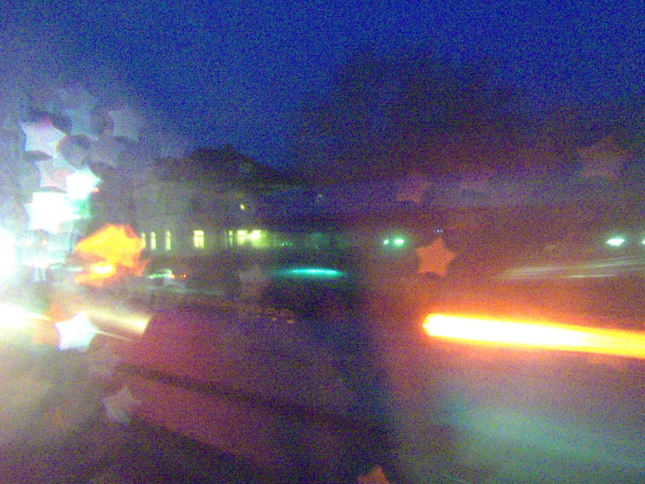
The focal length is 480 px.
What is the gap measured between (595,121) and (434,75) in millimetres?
608

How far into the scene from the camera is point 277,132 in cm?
251

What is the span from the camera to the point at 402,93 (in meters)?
2.12

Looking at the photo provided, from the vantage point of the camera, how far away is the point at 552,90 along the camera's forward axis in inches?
76.3

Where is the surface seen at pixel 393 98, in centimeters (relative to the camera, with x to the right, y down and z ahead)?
(31, -62, 218)

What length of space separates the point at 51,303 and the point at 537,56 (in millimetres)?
11890

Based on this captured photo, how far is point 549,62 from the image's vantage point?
1933mm

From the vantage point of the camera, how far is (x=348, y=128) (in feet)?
8.30

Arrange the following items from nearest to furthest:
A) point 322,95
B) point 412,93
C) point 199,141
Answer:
point 412,93, point 322,95, point 199,141

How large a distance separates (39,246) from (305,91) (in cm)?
7529

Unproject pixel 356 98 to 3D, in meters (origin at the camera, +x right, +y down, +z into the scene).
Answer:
(0.15, -0.67, 2.34)

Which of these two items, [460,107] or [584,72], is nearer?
[584,72]

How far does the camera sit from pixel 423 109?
219cm

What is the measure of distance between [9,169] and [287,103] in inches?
1293

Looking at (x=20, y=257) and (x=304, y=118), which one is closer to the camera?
(x=304, y=118)

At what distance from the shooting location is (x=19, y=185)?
28930mm

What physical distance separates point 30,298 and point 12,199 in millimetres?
20755

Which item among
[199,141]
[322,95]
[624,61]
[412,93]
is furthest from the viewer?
[199,141]

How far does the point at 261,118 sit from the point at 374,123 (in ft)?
1.83

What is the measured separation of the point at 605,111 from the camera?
189 centimetres

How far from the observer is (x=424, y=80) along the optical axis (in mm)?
2067

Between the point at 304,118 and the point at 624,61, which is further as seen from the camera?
the point at 304,118

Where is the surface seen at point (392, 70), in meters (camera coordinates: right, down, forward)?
(0.29, -0.71, 2.08)
